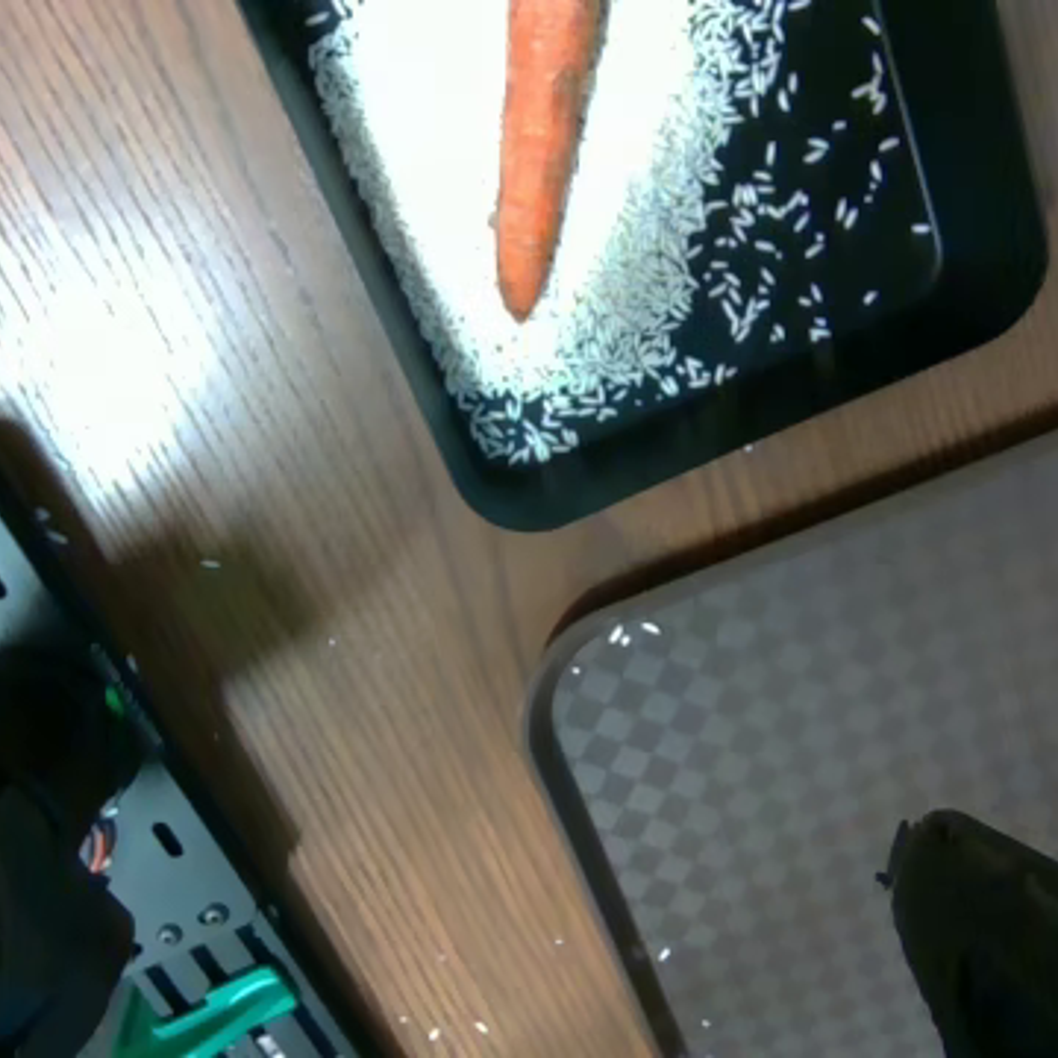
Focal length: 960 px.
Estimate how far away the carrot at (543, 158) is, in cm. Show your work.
Actual size ~ 2.2 cm
Edge pixels: (500, 154), (573, 161)
Apparent size = sqrt((573 - 500)**2 + (161 - 154)**2) = 73 px
Depth = focal length * actual size / apparent size = 960 * 2.2 / 73 = 28.9 cm
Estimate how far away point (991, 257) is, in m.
0.293
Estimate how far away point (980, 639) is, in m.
0.356
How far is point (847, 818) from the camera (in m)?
0.378
